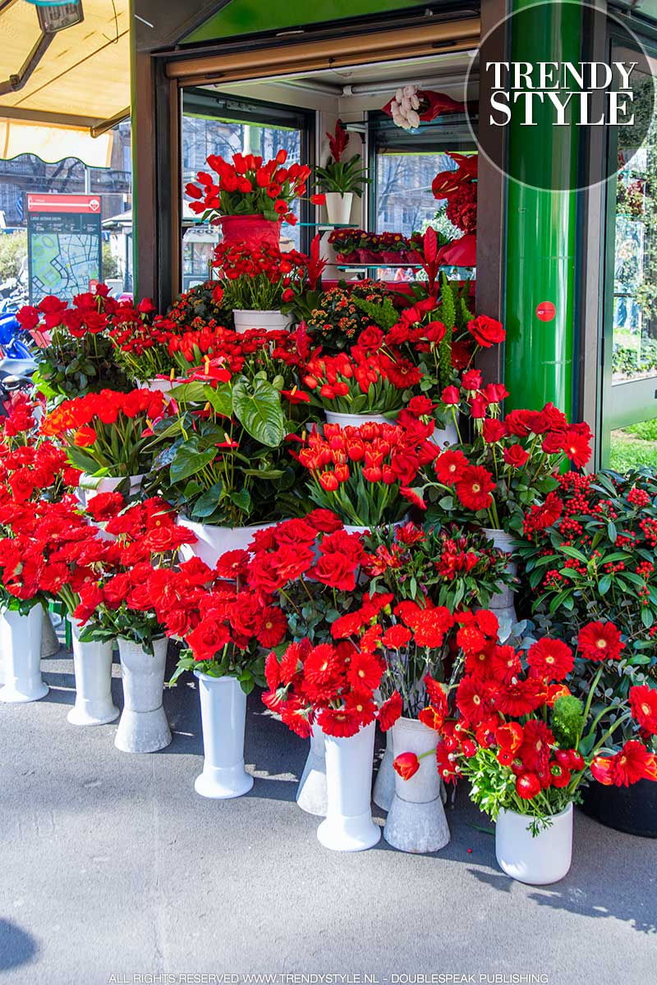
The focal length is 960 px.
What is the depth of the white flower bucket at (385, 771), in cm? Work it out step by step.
Edges: (391, 730), (375, 806)
Real size: about 21.6 cm
Size in pixels = sqrt((391 - 375)^2 + (806 - 730)^2) = 78 px
Distance from the camera = focal length * real size / size in pixels = 960 * 21.6 / 78 = 265.8 cm
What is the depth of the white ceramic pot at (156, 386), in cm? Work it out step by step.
Edges: (139, 382), (175, 387)
Real size: about 14.3 cm
Size in pixels = sqrt((175 - 139)^2 + (387 - 382)^2) = 36 px
Distance from the camera = focal length * real size / size in pixels = 960 * 14.3 / 36 = 381.3 cm
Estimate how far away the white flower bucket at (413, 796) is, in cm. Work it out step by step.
Edges: (419, 721), (408, 853)
Real size: about 34.1 cm
Size in pixels = sqrt((419 - 408)^2 + (853 - 721)^2) = 132 px
Distance from the camera = focal length * real size / size in pixels = 960 * 34.1 / 132 = 248.0 cm
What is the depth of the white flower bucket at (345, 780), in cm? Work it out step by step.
Edges: (343, 737), (350, 852)
Real size: about 29.8 cm
Size in pixels = sqrt((350 - 343)^2 + (852 - 737)^2) = 115 px
Distance from the camera = focal length * real size / size in pixels = 960 * 29.8 / 115 = 248.8 cm
